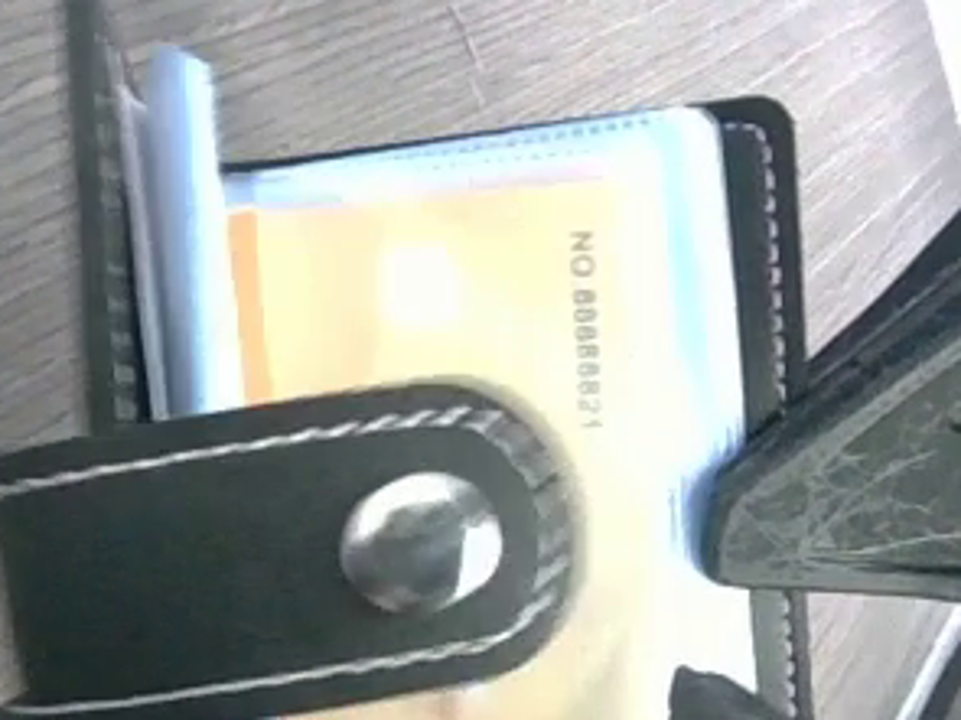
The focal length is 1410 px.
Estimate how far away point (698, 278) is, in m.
0.172
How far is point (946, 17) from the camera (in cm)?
64.7
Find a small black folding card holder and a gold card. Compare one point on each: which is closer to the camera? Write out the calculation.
Small black folding card holder: pixel (193, 627), depth ≈ 10.9 cm
Gold card: pixel (464, 285), depth ≈ 17.5 cm
Depths: 10.9 < 17.5
Answer: small black folding card holder
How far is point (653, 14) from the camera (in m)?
0.421
